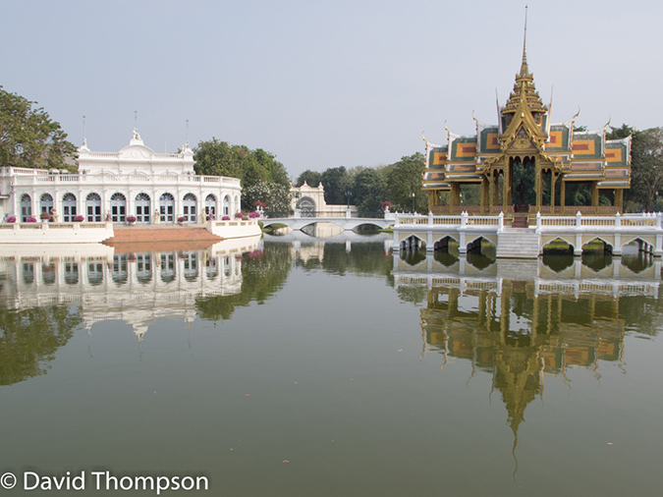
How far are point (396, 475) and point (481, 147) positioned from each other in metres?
27.4

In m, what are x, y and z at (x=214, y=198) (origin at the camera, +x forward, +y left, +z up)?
(48.38, 11.04, 4.68)

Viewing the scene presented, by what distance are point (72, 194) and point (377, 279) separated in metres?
34.4

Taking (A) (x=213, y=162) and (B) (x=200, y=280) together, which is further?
(A) (x=213, y=162)

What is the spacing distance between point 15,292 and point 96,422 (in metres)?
11.9

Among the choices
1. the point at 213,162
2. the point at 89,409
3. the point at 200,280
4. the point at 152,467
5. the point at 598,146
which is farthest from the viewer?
the point at 213,162

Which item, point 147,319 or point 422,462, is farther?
point 147,319

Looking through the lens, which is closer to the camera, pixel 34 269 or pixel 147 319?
pixel 147 319

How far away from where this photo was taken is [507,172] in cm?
2755

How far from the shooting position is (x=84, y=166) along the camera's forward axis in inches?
1930

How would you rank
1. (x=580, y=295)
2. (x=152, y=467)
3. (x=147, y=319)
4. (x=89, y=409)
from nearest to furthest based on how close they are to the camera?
(x=152, y=467) < (x=89, y=409) < (x=147, y=319) < (x=580, y=295)

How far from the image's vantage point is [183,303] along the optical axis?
1452 cm

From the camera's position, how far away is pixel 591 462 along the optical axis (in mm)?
5848

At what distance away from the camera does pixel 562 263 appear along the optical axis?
23.4 metres

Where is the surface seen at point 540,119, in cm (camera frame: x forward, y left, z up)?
(2914, -1190, 735)

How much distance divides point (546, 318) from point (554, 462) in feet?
23.8

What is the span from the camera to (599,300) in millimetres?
14859

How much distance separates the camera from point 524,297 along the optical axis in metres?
15.3

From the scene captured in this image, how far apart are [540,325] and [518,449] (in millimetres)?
6299

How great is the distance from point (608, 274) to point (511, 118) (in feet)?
41.6

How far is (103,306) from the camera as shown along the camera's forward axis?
1410 centimetres

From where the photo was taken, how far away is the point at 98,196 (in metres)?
43.9

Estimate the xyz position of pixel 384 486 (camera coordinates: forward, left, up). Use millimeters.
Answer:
(5414, -560, -2517)
